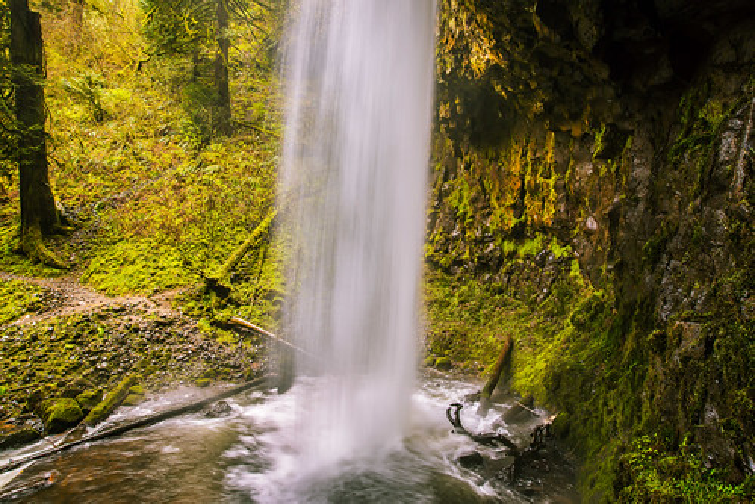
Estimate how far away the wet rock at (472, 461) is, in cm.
528.9
